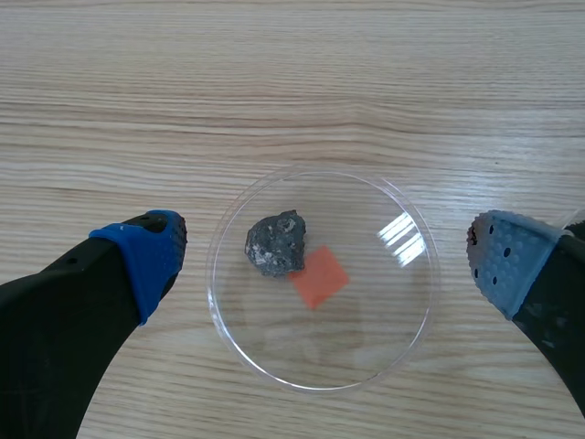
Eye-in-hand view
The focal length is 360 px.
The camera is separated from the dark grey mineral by 155 mm.
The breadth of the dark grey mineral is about 25 mm.
